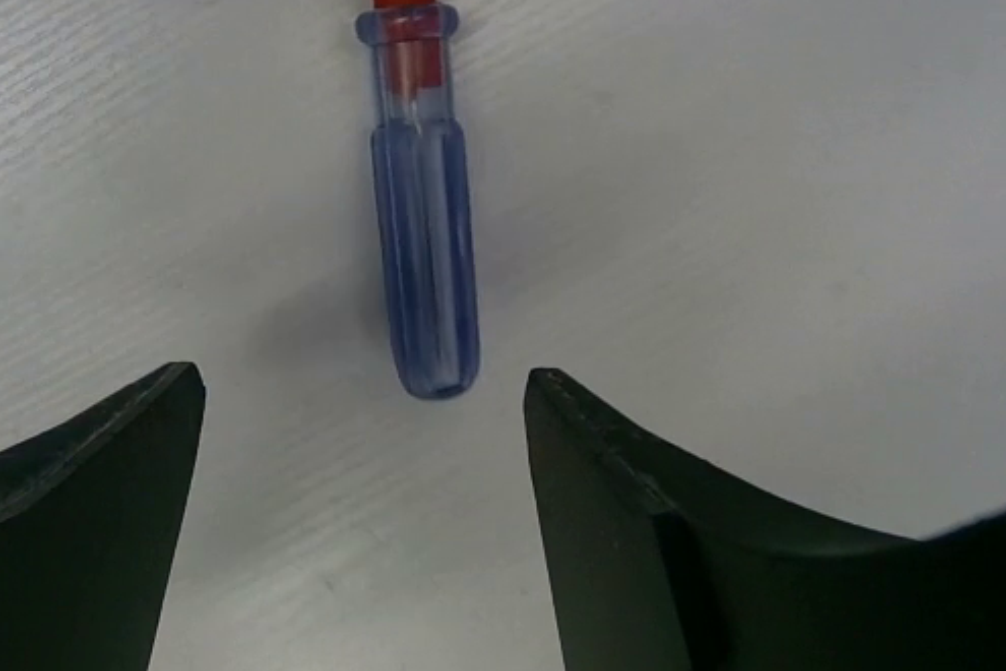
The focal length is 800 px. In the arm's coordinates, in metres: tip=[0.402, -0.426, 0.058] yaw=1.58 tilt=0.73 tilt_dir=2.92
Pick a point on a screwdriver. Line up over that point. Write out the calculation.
Screwdriver: at (419, 143)
Spot straight below the gripper: (345, 355)
Error right in the image ≈ 0.012 m
Error up in the image ≈ 0.044 m
Image right, in the arm's axes = (cos(yaw), sin(yaw)) = (cos(1.58), sin(1.58)) = (-0.009, 1.000)
Image up, in the arm's axes = (-sin(yaw), cos(yaw)) = (-1.000, -0.009)
Move = error right × image right + error up × image up = 0.012 × (-0.009, 1.000) + 0.044 × (-1.000, -0.009) = (-0.044, 0.012) m
Goal = tip + move = (0.402, -0.426) + (-0.044, 0.012) = (0.358, -0.414) m
Distance to move = √((-0.044)² + 0.012²) = 0.046 m
Already lined up (within 0.02 m)? 0.046 ≥ 0.02, so no
